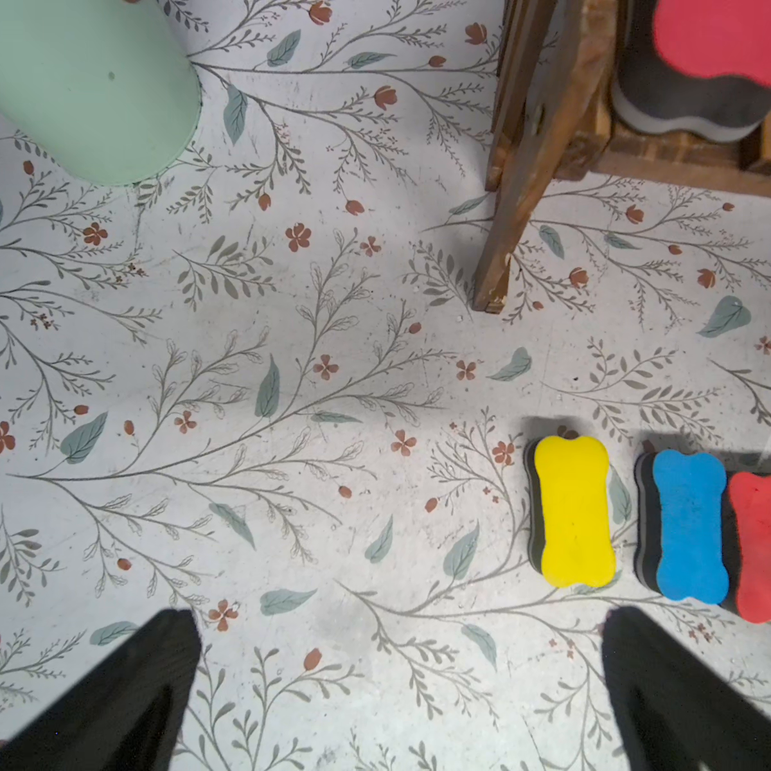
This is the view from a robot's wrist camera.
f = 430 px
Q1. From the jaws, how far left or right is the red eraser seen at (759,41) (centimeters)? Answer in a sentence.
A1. With respect to the gripper tips, the lateral displacement of the red eraser seen at (759,41) is 8.0 centimeters right.

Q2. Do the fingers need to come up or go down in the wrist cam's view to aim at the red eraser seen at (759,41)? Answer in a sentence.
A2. In my own camera frame, to point at the red eraser seen at (759,41) I have to go up.

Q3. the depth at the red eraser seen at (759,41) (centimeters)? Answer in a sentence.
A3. Looking through the camera, the red eraser seen at (759,41) is about 9.4 centimeters away.

